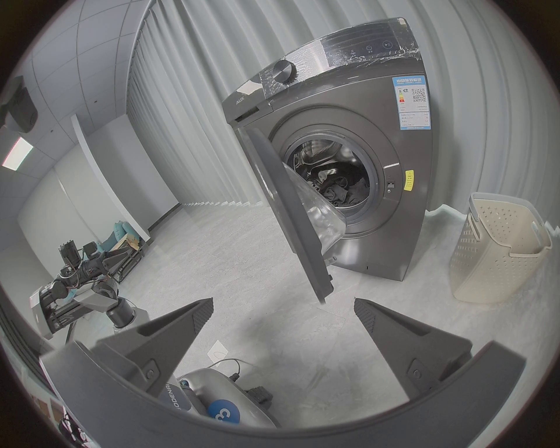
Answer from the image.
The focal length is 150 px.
Which is the more faraway one, the spot at pixel column 412, row 261 or the spot at pixel column 150, row 174?
[A] the spot at pixel column 412, row 261 [B] the spot at pixel column 150, row 174
[B] the spot at pixel column 150, row 174
Between the spot at pixel column 414, row 222 and the spot at pixel column 265, row 339, which is further from where the shot was taken?
[A] the spot at pixel column 414, row 222 [B] the spot at pixel column 265, row 339
[B] the spot at pixel column 265, row 339
Roughly how much farther back than the spot at pixel column 385, row 298 is the spot at pixel column 254, row 243?
[A] 63.6 cm [B] 32.1 cm
[A] 63.6 cm
Report the point-to-point distance between the spot at pixel column 385, row 298 and the spot at pixel column 254, row 243.
[A] 91.2 cm [B] 259.1 cm [C] 153.7 cm
[A] 91.2 cm
Tell me the distance from the viewpoint to the spot at pixel column 247, row 324.
[A] 65.0 cm [B] 31.3 cm [C] 135.2 cm
[A] 65.0 cm
Now find how far the spot at pixel column 150, row 174 is from the spot at pixel column 414, row 222.
[A] 208.6 cm [B] 109.1 cm [C] 399.0 cm [D] 57.0 cm
[C] 399.0 cm
From the spot at pixel column 412, row 261, how far is the spot at pixel column 265, row 339?
[A] 52.0 cm [B] 113.8 cm [C] 77.0 cm [D] 168.4 cm
[C] 77.0 cm
